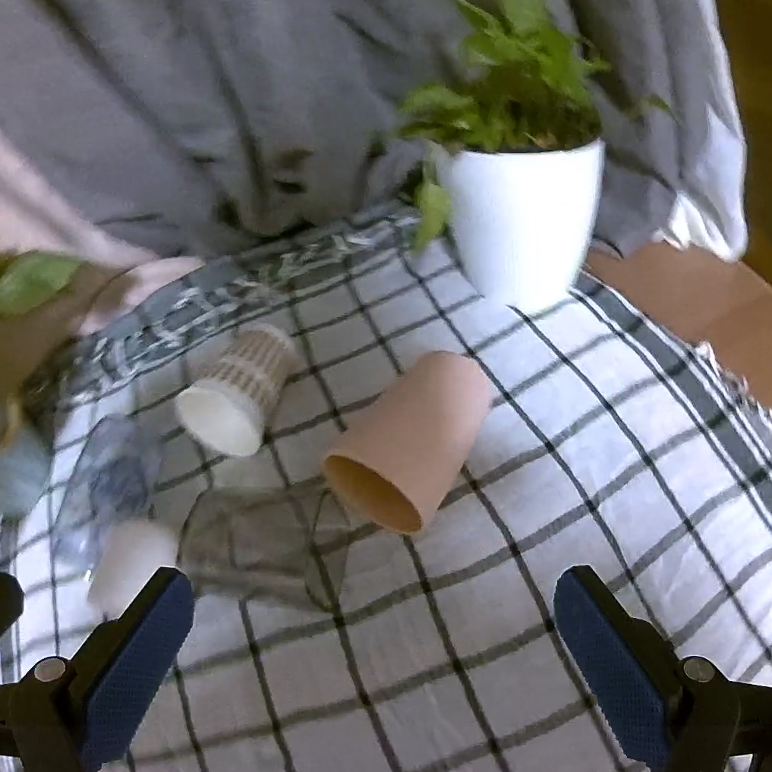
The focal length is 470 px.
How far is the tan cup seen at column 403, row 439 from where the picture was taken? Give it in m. 0.259 metres.
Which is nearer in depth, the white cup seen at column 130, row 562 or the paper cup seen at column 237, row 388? The white cup.
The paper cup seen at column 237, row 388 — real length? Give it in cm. 10.6 centimetres.
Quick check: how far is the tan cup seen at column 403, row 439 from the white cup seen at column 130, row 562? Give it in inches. 7.3 inches.
